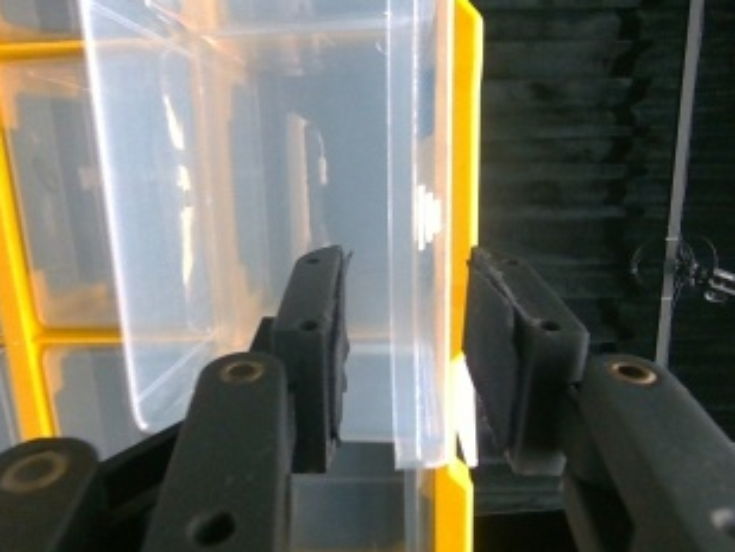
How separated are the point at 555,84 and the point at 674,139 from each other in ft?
1.646

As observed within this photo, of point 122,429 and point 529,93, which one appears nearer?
point 122,429

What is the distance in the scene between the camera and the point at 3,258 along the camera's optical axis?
0.218 meters

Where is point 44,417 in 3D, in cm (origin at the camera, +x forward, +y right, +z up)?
(23.5, -14.9, -6.5)

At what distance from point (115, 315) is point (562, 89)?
2060 millimetres

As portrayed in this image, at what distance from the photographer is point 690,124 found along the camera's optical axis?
1952 millimetres

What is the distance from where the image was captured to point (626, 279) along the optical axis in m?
2.036

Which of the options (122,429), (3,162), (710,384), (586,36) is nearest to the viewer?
(3,162)

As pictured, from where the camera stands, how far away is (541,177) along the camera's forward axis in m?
2.004

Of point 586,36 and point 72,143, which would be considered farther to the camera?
point 586,36

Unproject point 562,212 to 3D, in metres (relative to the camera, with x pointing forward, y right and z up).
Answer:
(2.017, 0.760, 0.245)

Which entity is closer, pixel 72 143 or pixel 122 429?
pixel 72 143

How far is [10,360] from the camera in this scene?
0.227 metres

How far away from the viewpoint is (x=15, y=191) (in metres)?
0.218

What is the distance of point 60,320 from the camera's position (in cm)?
23.0

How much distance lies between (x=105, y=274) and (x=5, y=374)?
0.215ft

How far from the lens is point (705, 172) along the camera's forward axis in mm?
1966

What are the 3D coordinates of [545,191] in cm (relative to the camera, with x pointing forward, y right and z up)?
(201.0, 69.3, 32.8)

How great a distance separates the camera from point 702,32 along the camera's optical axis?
1919mm

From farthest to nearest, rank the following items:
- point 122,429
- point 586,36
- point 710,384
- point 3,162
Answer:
point 710,384 → point 586,36 → point 122,429 → point 3,162

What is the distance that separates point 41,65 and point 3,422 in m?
0.158

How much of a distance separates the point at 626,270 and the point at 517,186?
0.545 m

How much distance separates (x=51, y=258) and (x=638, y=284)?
2.177m
